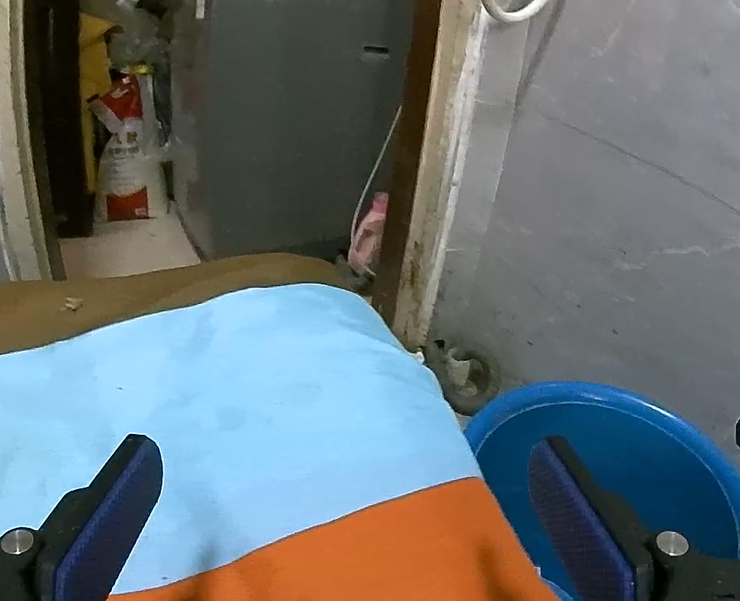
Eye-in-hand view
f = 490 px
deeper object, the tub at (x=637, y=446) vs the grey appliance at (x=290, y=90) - the grey appliance
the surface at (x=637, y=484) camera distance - 394 millimetres
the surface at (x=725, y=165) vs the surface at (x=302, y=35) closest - the surface at (x=725, y=165)
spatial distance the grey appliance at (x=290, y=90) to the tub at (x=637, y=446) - 965 millimetres
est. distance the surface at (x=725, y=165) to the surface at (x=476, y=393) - 647 millimetres
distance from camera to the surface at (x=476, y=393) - 959 millimetres
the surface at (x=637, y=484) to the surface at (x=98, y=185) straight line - 1602 millimetres
